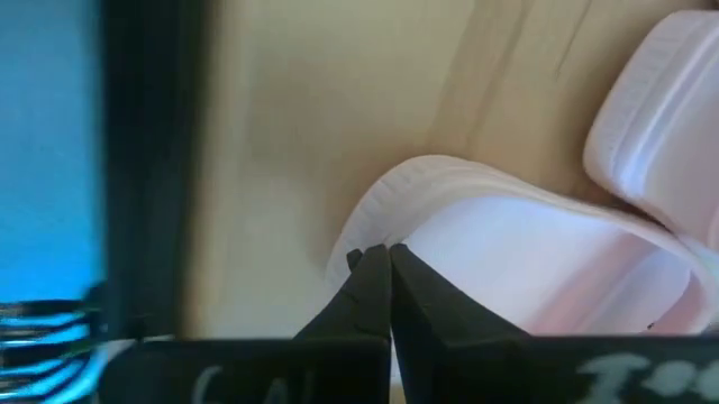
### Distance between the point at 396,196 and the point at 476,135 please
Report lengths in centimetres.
Close to 4.3 centimetres.

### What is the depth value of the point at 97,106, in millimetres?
Estimated at 91 millimetres.

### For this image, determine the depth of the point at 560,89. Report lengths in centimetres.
It's 14.2 centimetres away.

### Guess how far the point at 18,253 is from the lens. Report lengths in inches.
The camera is 4.0 inches from the point at 18,253.

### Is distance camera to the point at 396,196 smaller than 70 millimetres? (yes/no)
no

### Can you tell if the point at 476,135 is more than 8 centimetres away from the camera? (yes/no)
yes

